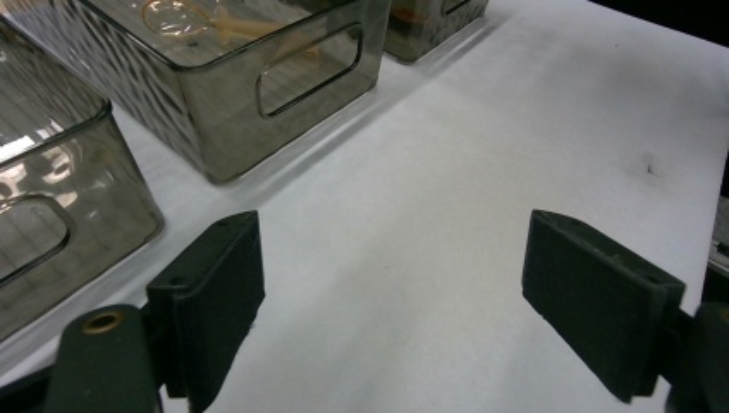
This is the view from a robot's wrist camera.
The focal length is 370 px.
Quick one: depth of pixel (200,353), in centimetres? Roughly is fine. 7
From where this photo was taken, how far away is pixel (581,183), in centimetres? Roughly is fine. 25
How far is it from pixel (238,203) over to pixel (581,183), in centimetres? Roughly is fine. 22
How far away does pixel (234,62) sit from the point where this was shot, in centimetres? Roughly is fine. 17
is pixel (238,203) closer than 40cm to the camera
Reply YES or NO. YES
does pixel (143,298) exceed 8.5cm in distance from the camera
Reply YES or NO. YES
